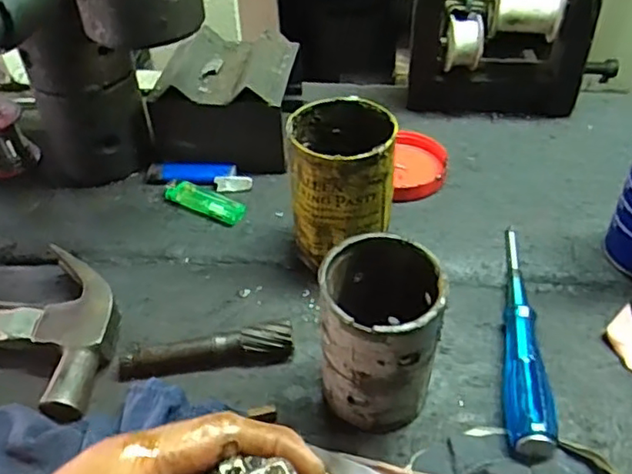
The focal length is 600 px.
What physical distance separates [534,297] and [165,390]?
0.271 m

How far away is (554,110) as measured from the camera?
0.617 m

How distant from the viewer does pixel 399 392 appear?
340 mm

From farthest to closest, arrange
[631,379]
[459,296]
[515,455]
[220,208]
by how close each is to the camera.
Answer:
[220,208]
[459,296]
[631,379]
[515,455]

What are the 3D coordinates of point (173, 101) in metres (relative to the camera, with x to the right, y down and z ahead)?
(-0.130, -0.123, 0.551)

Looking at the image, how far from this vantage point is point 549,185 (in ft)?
1.790

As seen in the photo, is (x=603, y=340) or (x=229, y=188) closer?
(x=603, y=340)

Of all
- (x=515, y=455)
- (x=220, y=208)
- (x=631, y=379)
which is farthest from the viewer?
(x=220, y=208)

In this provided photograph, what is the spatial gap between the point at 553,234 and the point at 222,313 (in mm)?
273

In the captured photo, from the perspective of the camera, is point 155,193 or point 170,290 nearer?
point 170,290

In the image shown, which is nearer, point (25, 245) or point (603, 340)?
point (603, 340)

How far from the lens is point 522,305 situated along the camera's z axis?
41.7 cm

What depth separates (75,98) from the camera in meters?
0.507

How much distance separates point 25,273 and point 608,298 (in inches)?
17.87

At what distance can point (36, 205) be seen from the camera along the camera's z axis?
1.804 feet

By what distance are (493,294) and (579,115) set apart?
27.9cm

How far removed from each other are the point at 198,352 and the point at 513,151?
36.1 centimetres

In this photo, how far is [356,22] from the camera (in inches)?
103.61

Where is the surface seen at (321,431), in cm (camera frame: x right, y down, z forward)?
(0.3, 12.0, 37.5)

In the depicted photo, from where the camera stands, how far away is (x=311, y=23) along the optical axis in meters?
2.712

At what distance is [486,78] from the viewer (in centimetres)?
61.0

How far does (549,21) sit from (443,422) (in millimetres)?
376

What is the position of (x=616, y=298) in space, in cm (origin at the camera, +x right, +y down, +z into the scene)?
(22.2, 4.5, 44.7)
